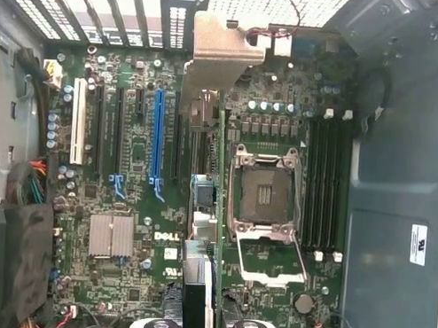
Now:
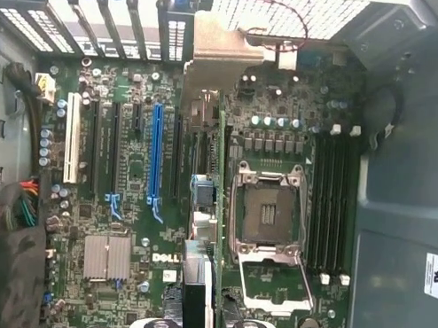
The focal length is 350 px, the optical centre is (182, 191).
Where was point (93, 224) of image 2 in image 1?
[98, 204]
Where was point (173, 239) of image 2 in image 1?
[174, 219]
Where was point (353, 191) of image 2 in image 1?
[345, 173]
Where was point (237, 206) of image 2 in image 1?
[235, 188]
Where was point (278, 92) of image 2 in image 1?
[274, 78]
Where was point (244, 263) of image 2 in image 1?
[241, 241]
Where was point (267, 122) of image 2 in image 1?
[263, 107]
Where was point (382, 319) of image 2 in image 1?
[372, 291]
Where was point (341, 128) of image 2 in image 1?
[334, 113]
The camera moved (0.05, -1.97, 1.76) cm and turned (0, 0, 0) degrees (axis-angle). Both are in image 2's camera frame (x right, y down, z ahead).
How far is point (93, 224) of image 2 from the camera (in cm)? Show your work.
In image 1: (98, 204)
Lens distortion: small
Without the rotation = (98, 204) rotated by (0, 0, 0) degrees = (98, 204)
Disparity in y = 204 - 224 = -20 px
Pixels from centre = 204 - 191 = 13 px
Depth = (focal length · move down - pixels from centre · move ahead) / disparity = (350 · (-1.97) - 13 · 1.76) / (-20) = (-689.5 - 22.88) / (-20) = -712.38 / (-20) = 35.6 cm
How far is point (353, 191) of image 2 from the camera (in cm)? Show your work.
In image 1: (345, 173)
Lens distortion: small
Without the rotation = (345, 173) rotated by (0, 0, 0) degrees = (345, 173)
Disparity in y = 173 - 191 = -18 px
Pixels from centre = 173 - 191 = -18 px
Depth = (focal length · move down - pixels from centre · move ahead) / disparity = (350 · (-1.97) - (-18) · 1.76) / (-18) = (-689.5 - (-31.68)) / (-18) = -657.82 / (-18) = 36.5 cm
